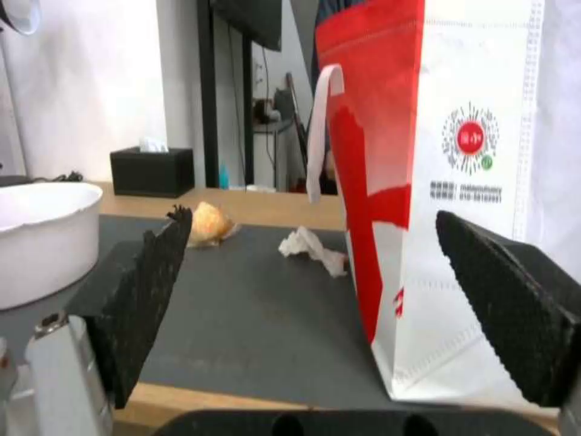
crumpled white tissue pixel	311,248
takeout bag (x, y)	436,200
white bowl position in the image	43,234
